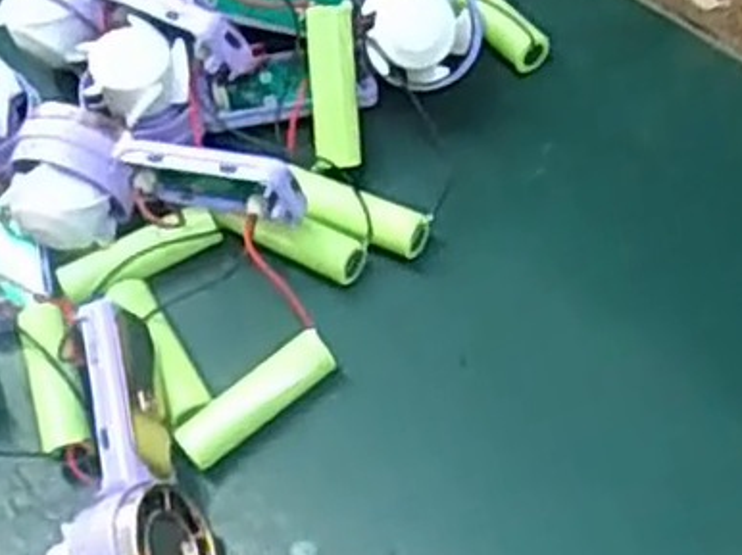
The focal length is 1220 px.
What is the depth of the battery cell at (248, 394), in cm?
35.6
